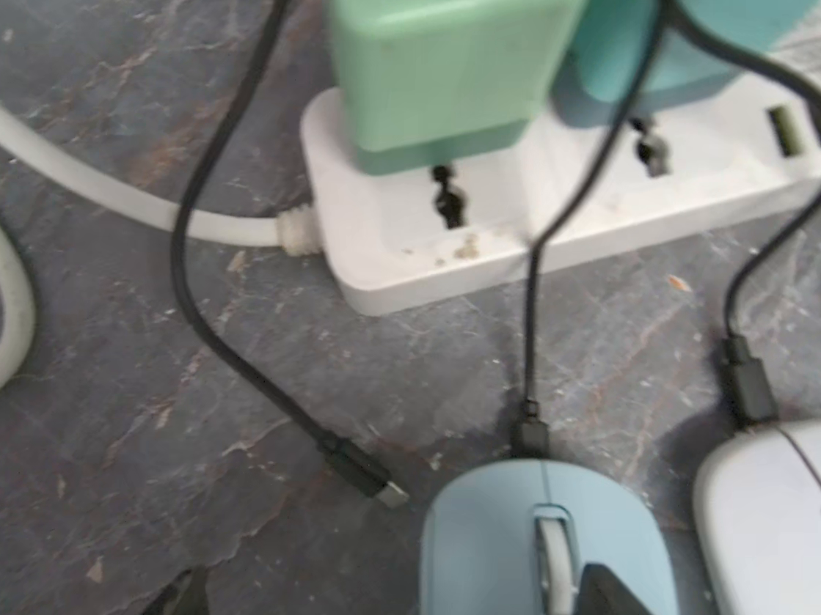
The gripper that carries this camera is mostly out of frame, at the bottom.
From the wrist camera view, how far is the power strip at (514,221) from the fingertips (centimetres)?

8.1 cm

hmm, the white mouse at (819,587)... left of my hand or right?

right

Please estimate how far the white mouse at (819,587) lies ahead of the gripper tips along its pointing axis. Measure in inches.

0.4 in

